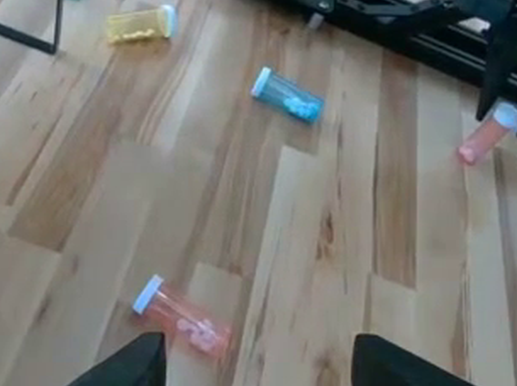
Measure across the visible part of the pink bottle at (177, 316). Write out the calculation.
Physical span ≈ 6.6 cm
Opposite edges: (143, 291), (225, 352)
Span in the image = √((225 - 143)² + (352 - 291)²) = 102 px
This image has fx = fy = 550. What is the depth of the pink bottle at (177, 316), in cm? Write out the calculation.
Depth = focal length · physical span / span in the image = 550 · 6.6 / 102 = 35.6 cm
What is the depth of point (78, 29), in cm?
47.1
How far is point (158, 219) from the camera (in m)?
0.397
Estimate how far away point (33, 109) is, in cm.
41.4
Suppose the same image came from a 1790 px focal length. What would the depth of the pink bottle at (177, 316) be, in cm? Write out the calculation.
Depth = focal length · physical span / span in the image = 1790 · 6.6 / 102 = 115.8 cm
